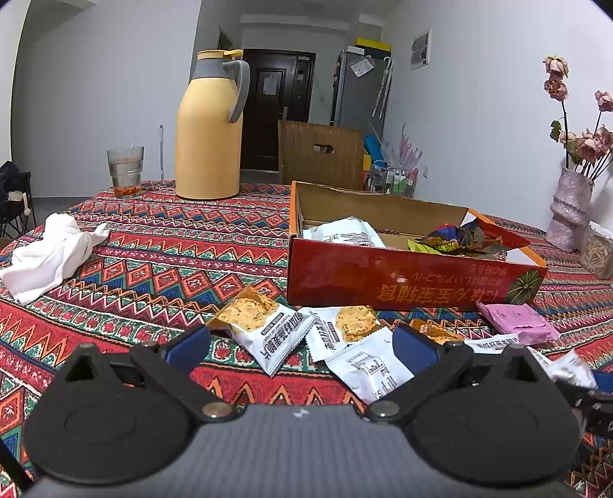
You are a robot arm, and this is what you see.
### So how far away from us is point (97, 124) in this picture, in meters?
Around 2.20 meters

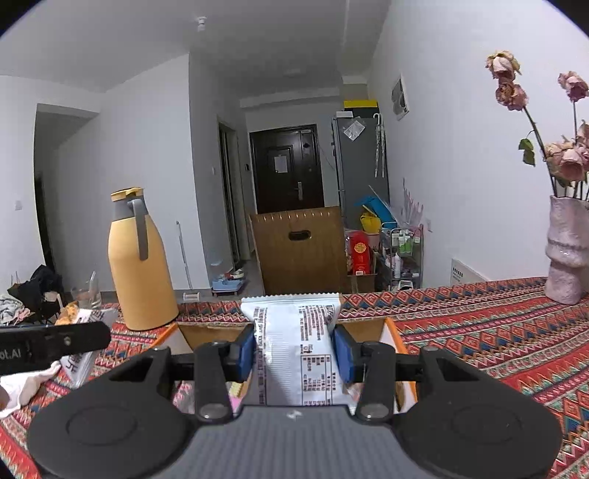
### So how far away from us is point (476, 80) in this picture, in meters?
Around 0.77 meters

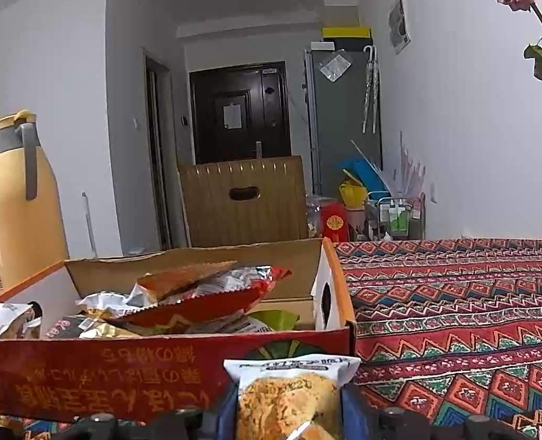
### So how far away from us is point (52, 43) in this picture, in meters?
Around 2.53 meters

